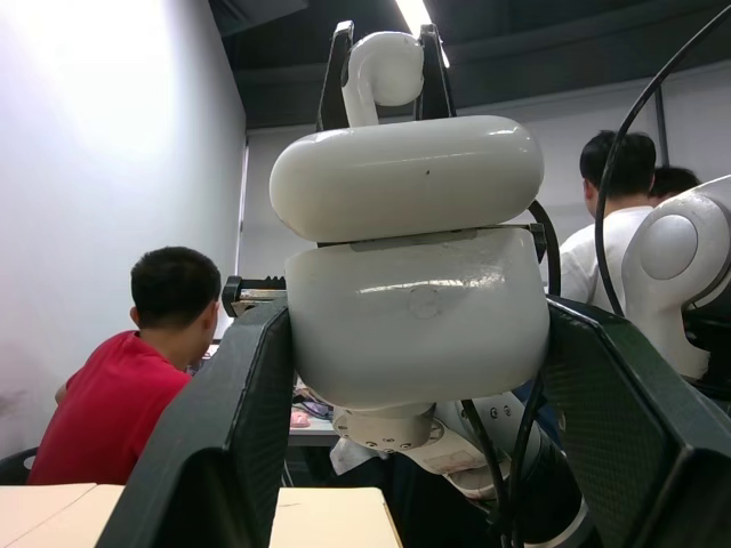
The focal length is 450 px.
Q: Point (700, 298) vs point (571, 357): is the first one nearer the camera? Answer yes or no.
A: no
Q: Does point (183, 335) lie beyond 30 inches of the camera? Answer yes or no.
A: yes
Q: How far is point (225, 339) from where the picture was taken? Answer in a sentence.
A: I'd estimate 3.2 inches.
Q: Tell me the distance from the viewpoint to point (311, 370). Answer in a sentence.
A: It's about 3.6 inches away.
